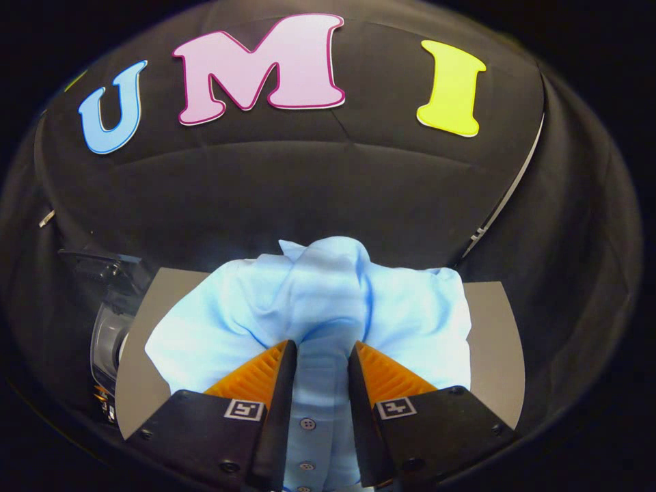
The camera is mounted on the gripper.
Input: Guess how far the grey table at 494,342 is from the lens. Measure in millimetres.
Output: Roughly 140 mm.
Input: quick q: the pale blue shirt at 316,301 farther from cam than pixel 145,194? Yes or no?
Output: no
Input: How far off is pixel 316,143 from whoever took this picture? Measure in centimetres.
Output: Depth: 42.0 cm.
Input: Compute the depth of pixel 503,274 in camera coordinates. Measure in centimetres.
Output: I'd say 58.2 cm.
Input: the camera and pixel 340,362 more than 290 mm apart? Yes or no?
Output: no
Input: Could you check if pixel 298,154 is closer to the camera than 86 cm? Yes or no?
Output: yes
